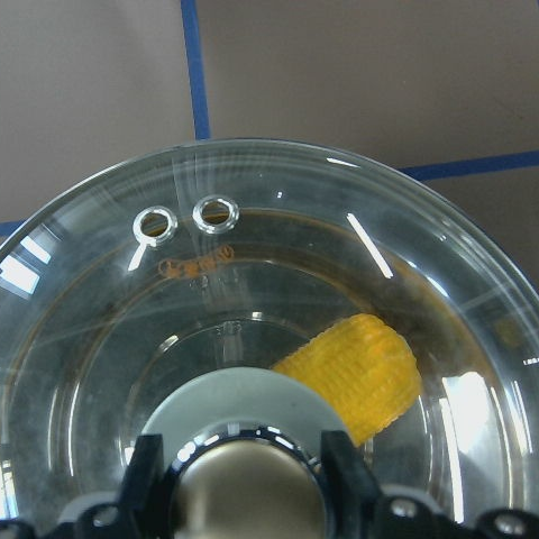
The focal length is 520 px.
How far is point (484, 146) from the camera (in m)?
0.329
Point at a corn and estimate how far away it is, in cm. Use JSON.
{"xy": [359, 364], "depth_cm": 22.7}
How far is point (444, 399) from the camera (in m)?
0.221
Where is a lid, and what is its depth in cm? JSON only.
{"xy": [197, 258], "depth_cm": 22.8}
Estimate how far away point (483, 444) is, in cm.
20.9
